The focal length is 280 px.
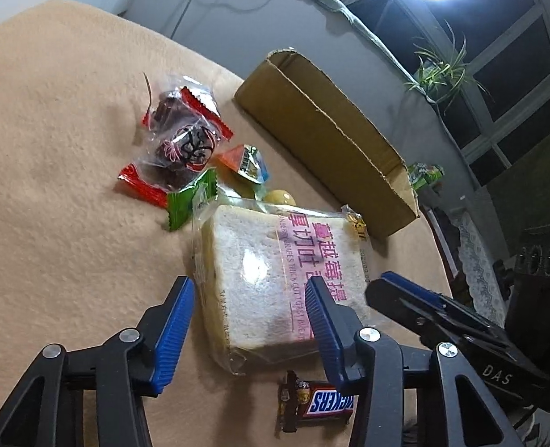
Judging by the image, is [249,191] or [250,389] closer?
[250,389]

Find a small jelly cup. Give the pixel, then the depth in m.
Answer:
[250,165], 0.215 m

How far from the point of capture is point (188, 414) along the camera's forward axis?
0.357ft

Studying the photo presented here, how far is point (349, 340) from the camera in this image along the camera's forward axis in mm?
79

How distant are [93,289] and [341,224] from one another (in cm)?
15.0

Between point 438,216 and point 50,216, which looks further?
point 438,216

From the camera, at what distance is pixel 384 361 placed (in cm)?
6.7

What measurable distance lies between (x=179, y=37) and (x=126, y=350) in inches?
30.23

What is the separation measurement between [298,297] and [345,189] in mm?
196

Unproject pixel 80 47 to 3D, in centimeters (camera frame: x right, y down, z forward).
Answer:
(-17.7, -16.4, 16.7)

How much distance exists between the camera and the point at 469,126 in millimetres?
1695

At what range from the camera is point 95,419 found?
0.079 metres

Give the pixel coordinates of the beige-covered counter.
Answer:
(11,183)

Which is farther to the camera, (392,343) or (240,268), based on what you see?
(240,268)

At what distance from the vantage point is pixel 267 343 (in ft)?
0.400

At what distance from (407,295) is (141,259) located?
148 millimetres

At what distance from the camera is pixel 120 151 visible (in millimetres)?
156

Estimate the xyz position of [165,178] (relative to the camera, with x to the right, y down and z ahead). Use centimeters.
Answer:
(-6.9, -2.8, 16.2)

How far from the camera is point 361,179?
288mm

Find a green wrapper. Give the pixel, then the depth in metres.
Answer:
[190,200], 0.153 metres
